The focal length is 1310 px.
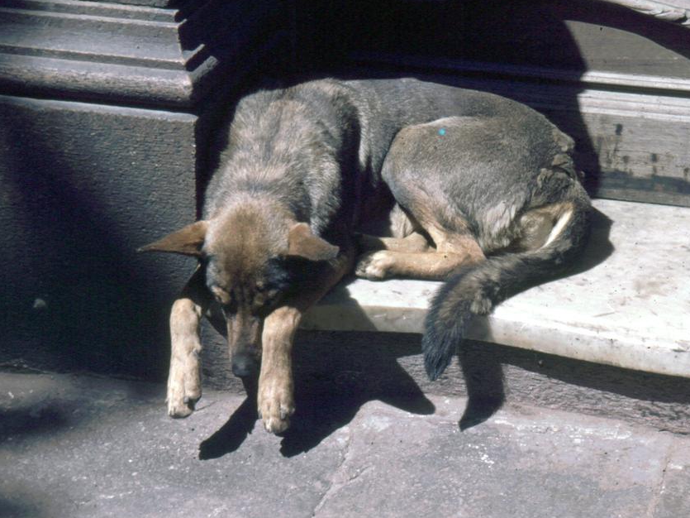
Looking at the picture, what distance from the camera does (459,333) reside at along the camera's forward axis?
4.28 metres

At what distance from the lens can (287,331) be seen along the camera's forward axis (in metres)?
4.36

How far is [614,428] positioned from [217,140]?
1696mm

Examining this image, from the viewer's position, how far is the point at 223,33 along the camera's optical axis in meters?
4.73

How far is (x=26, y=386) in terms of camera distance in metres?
4.94

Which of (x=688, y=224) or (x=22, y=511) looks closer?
(x=22, y=511)

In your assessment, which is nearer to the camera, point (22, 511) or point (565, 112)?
point (22, 511)

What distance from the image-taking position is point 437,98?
5.06 meters

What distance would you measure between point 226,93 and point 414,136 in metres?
0.73

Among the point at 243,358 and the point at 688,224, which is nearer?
the point at 243,358

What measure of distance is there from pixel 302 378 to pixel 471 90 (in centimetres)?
131

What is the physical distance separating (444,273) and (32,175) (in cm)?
149

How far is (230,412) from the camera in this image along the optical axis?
475 cm

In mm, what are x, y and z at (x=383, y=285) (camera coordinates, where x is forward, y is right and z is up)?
(4700, 136, -92)

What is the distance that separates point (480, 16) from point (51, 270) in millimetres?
1976

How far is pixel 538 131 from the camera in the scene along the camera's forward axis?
4.88 meters

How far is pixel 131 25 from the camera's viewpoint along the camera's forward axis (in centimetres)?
451

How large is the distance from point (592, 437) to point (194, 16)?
199 centimetres

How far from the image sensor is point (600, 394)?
176 inches

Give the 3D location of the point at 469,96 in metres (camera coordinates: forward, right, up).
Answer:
(5.04, 0.48, 0.63)

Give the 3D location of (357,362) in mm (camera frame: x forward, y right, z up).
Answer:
(4707, 45, -364)
